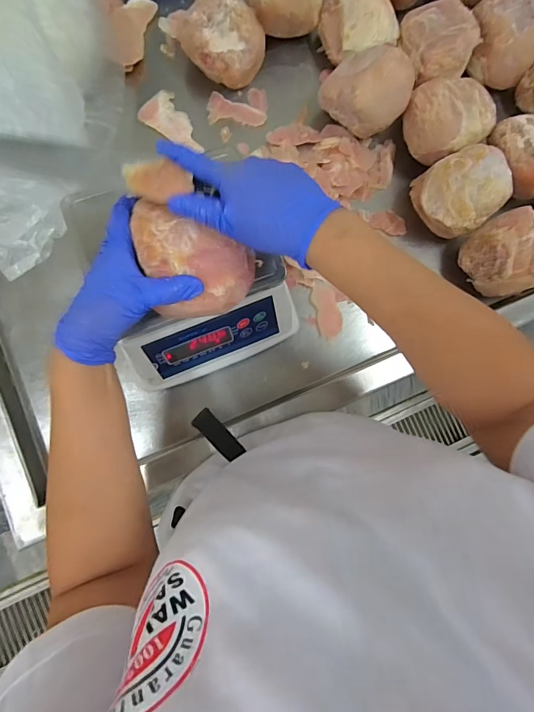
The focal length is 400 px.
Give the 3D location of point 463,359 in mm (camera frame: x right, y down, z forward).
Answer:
(152, 1, 305)

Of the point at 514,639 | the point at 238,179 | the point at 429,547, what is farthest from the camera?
the point at 238,179

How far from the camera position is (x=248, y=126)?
0.603 m

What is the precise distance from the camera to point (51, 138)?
0.412m

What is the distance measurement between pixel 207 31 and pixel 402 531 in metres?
0.659

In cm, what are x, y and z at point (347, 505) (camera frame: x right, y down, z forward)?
(5.3, 9.6, 27.0)

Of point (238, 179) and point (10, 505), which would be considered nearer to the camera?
point (238, 179)

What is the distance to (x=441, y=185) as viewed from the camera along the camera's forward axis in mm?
540

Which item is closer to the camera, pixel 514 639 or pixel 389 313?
pixel 514 639

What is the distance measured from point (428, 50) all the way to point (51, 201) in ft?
1.884

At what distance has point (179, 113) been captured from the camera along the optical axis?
0.596m

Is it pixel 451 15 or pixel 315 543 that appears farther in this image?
pixel 451 15

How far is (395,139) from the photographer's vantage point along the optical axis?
636mm

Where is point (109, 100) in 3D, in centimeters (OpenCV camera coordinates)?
(-22.5, -36.6, 54.3)

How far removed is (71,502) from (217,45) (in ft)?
1.979

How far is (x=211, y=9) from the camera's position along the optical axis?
523 mm

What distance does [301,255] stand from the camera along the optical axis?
0.316m

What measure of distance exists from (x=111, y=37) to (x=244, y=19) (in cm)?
19.5

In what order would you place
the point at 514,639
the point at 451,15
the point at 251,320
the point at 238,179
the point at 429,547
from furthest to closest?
the point at 451,15 → the point at 251,320 → the point at 238,179 → the point at 429,547 → the point at 514,639

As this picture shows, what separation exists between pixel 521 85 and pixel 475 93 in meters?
0.156

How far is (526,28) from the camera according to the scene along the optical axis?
575 mm

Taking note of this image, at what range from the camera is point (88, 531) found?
13.11 inches

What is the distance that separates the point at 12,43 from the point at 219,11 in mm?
300
